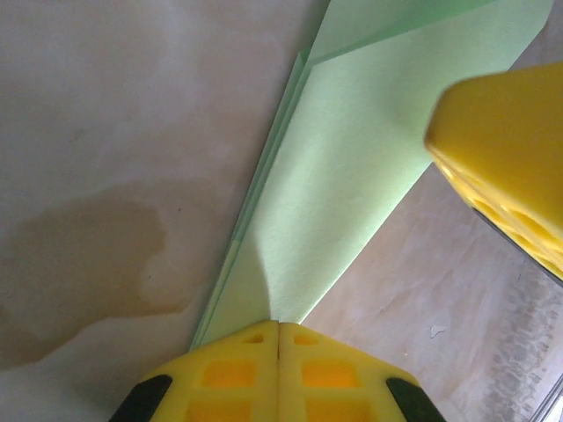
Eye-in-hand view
The brownish stain near <87, 254> is at a depth of 2.4 in.
The segment joining the brownish stain near <87, 254> and the point at <344, 281> has a length of 3.0 in.
The estimated depth of the point at <344, 281> from the camera is 4.3 in.
The distance from the camera to the point at <357, 112> comes out to 3.7 in.
From the lens, the point at <63, 368> is about 2.5 in away.
The distance from the camera to the point at <341, 70> is 3.4 in.
Looking through the camera, the point at <392, 84> is about 4.0 in away.
The point at <392, 84> lies at a distance from the point at <63, 368> of about 4.2 in.
